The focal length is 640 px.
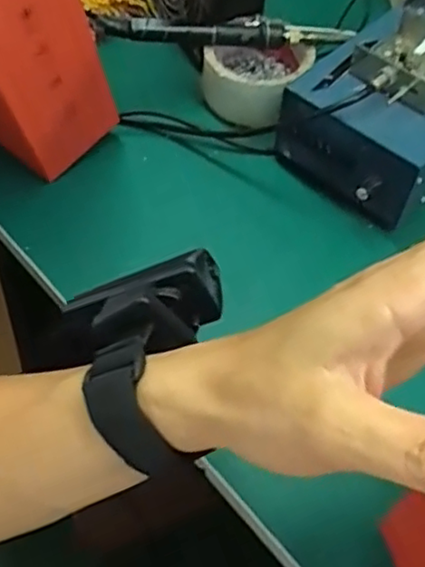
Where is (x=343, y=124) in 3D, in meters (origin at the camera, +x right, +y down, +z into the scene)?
(0.088, -0.107, 0.425)

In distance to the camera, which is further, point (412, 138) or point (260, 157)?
point (260, 157)

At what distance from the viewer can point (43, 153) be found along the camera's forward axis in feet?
1.489

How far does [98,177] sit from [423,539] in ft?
1.109

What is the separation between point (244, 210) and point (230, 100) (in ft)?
0.289

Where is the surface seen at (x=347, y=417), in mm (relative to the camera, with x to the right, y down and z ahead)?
(39, 39, 190)

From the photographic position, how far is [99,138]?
478mm

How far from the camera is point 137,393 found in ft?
0.815

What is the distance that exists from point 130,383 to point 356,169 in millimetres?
271

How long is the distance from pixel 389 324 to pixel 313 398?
0.035 meters

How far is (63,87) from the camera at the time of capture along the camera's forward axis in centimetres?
42.1

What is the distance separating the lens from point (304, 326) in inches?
8.65

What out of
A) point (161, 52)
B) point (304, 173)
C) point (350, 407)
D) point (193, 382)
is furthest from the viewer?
point (161, 52)

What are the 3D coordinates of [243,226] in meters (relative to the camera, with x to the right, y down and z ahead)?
(0.025, -0.046, 0.517)

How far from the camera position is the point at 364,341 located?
0.207 meters

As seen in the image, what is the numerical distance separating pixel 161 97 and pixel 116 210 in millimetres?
119

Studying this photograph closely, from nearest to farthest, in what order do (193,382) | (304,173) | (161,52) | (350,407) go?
(350,407) → (193,382) → (304,173) → (161,52)

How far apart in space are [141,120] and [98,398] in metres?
0.302

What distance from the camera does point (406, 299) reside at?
8.03 inches

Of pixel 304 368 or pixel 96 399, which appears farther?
pixel 96 399

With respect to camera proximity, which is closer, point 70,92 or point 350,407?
point 350,407

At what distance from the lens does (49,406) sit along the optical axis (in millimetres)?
270

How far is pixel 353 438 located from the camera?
186 millimetres
